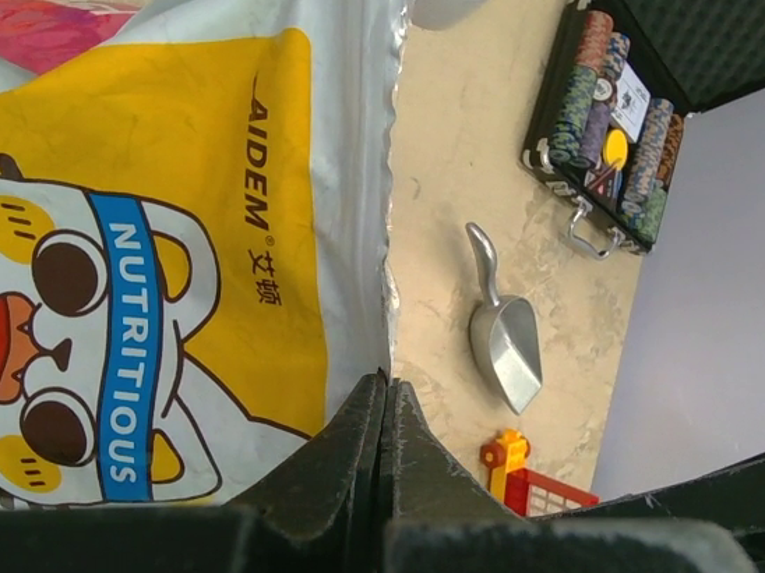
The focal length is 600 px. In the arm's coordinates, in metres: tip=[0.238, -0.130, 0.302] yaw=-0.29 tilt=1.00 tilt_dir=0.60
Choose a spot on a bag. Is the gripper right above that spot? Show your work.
Bag: at (104, 180)
Where the gripper would land: (332, 370)
Offset right in the picture ≈ -0.038 m
Offset up in the picture ≈ 0.051 m
Picture right, in the arm's axes = (cos(yaw), sin(yaw)) = (cos(-0.29), sin(-0.29)) = (0.958, -0.286)
Picture up, in the arm's axes = (-sin(yaw), cos(yaw)) = (0.286, 0.958)
Move = offset right × picture right + offset up × picture up = -0.038 × (0.958, -0.286) + 0.051 × (0.286, 0.958) = (-0.022, 0.060) m
Target = tip + move = (0.238, -0.130) + (-0.022, 0.060) = (0.216, -0.070) m
Length of the move = √((-0.022)² + 0.060²) = 0.064 m
Lined up (within 0.02 m)? 0.064 ≥ 0.02, so no
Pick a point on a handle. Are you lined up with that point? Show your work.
Handle: at (482, 246)
Where the gripper would land: (332, 370)
Offset right in the picture ≈ 0.337 m
Offset up in the picture ≈ 0.013 m
Picture right, in the arm's axes = (cos(yaw), sin(yaw)) = (cos(-0.29), sin(-0.29)) = (0.958, -0.286)
Picture up, in the arm's axes = (-sin(yaw), cos(yaw)) = (0.286, 0.958)
Move = offset right × picture right + offset up × picture up = 0.337 × (0.958, -0.286) + 0.013 × (0.286, 0.958) = (0.327, -0.084) m
Target = tip + move = (0.238, -0.130) + (0.327, -0.084) = (0.565, -0.214) m
Length of the move = √(0.327² + (-0.084)²) = 0.338 m
Lined up (within 0.02 m)? 0.338 ≥ 0.02, so no
